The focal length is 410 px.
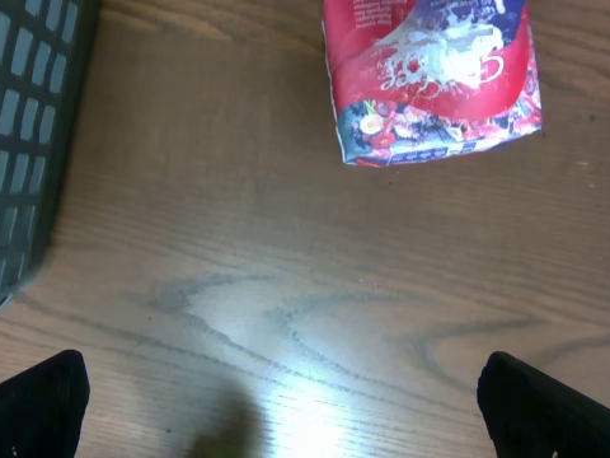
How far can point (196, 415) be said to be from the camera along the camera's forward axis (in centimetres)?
34.6

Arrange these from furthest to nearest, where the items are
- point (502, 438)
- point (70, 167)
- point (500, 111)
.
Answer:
point (70, 167) > point (500, 111) > point (502, 438)

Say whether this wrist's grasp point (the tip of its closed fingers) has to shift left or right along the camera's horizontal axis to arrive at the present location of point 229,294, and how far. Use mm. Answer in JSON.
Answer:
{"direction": "left", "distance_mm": 56}

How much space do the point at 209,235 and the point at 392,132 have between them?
0.16 meters

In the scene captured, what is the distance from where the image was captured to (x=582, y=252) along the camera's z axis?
13.32 inches

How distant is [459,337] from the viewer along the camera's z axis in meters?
0.34

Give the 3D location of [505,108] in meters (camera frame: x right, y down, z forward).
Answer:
(0.129, -0.078, 0.275)

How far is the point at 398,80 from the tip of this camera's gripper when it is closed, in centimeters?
22.9

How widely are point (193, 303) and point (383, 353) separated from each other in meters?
0.16

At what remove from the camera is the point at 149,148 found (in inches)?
13.08

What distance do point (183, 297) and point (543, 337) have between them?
29.5 centimetres

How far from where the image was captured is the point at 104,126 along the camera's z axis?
13.03 inches

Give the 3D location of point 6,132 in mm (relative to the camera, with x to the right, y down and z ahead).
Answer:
(-180, -58, 237)

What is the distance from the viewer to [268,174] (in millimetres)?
334

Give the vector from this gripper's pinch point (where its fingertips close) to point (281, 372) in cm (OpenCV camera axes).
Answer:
(-1.3, 8.6, 24.9)

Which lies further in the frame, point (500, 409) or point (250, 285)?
point (250, 285)

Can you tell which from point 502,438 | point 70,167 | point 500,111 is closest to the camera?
point 502,438

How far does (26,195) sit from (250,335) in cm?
19.8

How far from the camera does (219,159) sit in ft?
1.09

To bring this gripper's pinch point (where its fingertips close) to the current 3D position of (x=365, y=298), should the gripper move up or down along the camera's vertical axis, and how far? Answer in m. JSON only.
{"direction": "down", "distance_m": 0.023}

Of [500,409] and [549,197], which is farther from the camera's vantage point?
[549,197]

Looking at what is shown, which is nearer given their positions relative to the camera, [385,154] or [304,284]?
[385,154]

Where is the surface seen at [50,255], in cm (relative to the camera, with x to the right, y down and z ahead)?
(-21.7, 2.2, 33.7)

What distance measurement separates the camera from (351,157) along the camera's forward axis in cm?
29.3

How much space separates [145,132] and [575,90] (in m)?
0.34

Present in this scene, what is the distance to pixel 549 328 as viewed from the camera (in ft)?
1.12

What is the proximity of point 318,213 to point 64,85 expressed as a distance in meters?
0.21
